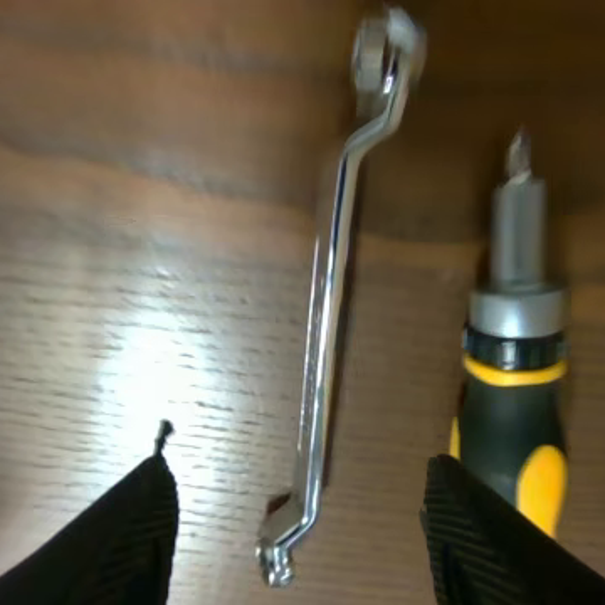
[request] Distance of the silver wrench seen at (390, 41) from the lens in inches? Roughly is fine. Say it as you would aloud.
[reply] five inches
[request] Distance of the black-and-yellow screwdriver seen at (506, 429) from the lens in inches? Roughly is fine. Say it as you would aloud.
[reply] five inches
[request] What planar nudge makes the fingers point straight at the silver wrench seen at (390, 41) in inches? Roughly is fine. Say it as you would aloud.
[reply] one inch to the right, three inches up
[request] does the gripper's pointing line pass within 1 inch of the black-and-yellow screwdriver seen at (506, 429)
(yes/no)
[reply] no
